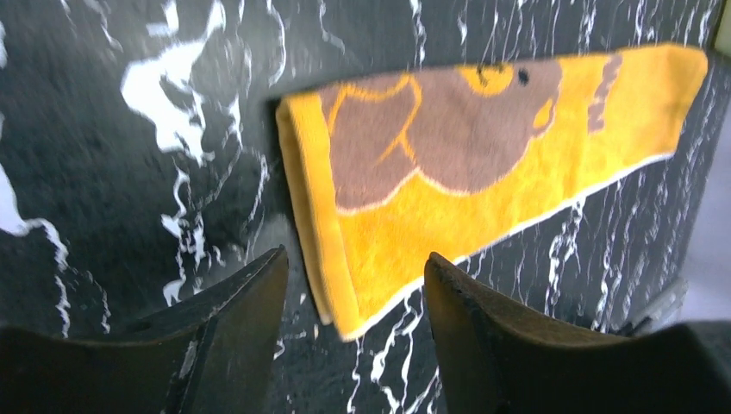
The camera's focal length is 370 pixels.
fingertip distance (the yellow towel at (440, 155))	3.7 inches
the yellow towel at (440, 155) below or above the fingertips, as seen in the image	above
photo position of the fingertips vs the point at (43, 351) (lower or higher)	higher
